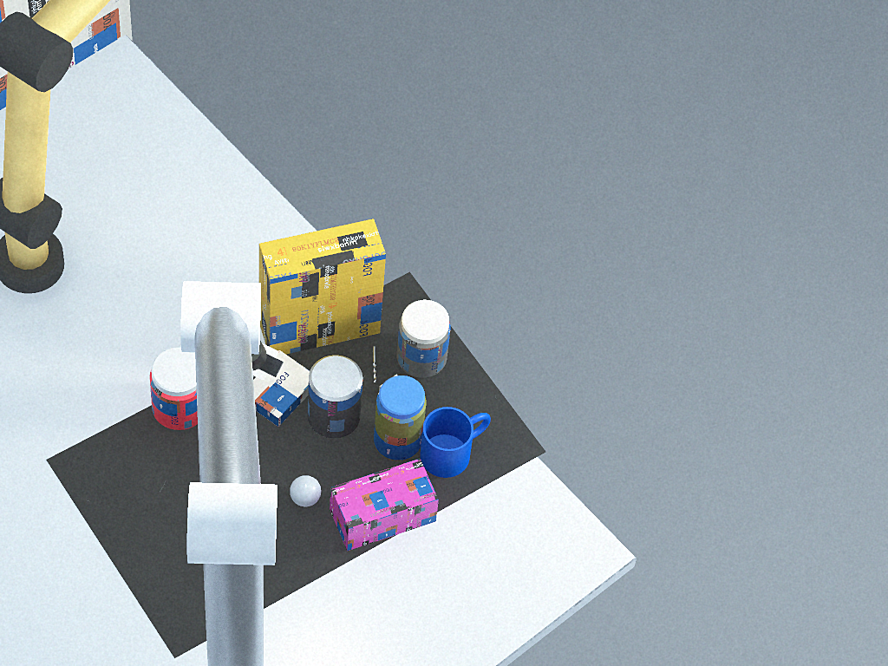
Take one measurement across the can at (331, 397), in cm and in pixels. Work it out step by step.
Physical span ≈ 7.2 cm
Endpoints: (308, 397), (361, 397)
Span in the image = 361 - 308 = 53 px
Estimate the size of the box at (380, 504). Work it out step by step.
Physical span ≈ 13.9 cm
Endpoints: (335, 520), (433, 487)
Span in the image = √((433 - 335)² + (520 - 487)²) = 103 px
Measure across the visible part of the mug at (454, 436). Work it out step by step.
Physical span ≈ 9.5 cm
Endpoints: (447, 477), (459, 409)
Span in the image = √((459 - 447)² + (477 - 409)²) = 69 px
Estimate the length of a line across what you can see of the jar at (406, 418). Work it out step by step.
Physical span ≈ 6.5 cm
Endpoints: (375, 415), (423, 420)
Span in the image = √((423 - 375)² + (420 - 415)²) = 48 px
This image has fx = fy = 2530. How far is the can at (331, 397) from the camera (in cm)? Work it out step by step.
Depth = focal length · physical span / span in the image = 2530 · 7.2 / 53 = 343.7 cm
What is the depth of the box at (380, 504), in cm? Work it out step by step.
Depth = focal length · physical span / span in the image = 2530 · 13.9 / 103 = 341.4 cm
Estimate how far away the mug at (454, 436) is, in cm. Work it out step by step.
Depth = focal length · physical span / span in the image = 2530 · 9.5 / 69 = 348.3 cm
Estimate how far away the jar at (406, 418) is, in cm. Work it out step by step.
Depth = focal length · physical span / span in the image = 2530 · 6.5 / 48 = 342.6 cm
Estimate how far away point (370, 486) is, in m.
3.415
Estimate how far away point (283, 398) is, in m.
3.526
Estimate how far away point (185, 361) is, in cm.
345.5
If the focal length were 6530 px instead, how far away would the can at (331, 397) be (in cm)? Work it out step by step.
Depth = focal length · physical span / span in the image = 6530 · 7.2 / 53 = 887.1 cm
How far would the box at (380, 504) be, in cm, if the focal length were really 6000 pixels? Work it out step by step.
Depth = focal length · physical span / span in the image = 6000 · 13.9 / 103 = 809.7 cm
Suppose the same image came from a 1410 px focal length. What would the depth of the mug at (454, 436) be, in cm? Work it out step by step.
Depth = focal length · physical span / span in the image = 1410 · 9.5 / 69 = 194.1 cm
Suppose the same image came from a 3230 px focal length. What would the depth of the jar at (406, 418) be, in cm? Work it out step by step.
Depth = focal length · physical span / span in the image = 3230 · 6.5 / 48 = 437.4 cm
